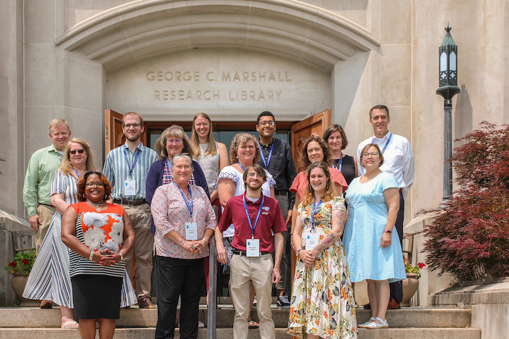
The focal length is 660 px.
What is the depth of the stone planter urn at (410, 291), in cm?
741.8
